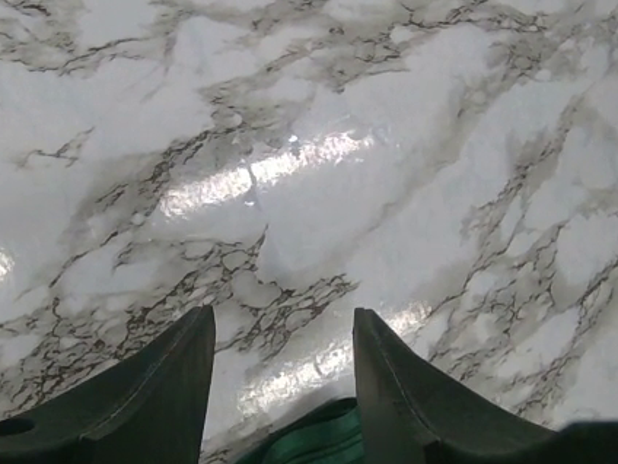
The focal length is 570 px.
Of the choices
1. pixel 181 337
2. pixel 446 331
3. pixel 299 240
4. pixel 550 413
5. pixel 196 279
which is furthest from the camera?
pixel 550 413

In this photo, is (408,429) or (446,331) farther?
(446,331)

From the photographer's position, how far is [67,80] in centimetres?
24.4

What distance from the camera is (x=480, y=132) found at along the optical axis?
1.094 feet

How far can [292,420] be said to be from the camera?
0.282 meters

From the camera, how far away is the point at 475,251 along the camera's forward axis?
0.330 m

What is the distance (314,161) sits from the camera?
290 millimetres

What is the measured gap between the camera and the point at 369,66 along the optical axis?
30.4 centimetres

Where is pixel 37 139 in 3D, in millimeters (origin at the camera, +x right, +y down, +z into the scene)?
(-114, -39, 238)

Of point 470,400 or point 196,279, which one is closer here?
point 470,400

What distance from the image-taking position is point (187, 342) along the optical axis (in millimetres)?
114

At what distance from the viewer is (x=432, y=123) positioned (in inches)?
12.58

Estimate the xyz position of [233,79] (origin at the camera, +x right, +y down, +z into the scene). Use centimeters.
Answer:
(-3.6, -7.2, 27.4)

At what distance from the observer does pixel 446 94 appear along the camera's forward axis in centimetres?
32.4

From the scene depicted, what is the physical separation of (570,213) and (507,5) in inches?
5.27

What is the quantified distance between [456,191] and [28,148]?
0.220 m

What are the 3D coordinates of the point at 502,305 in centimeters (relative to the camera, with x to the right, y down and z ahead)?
(11.5, 4.4, 33.8)

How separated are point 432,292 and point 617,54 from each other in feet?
0.704

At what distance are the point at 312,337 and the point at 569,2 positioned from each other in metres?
0.269

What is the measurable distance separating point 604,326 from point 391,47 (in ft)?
0.752

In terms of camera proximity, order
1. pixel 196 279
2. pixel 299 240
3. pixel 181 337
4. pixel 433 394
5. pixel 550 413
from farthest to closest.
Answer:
pixel 550 413 > pixel 299 240 > pixel 196 279 > pixel 181 337 > pixel 433 394

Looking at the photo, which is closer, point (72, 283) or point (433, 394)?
point (433, 394)

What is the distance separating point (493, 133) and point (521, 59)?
0.051 m
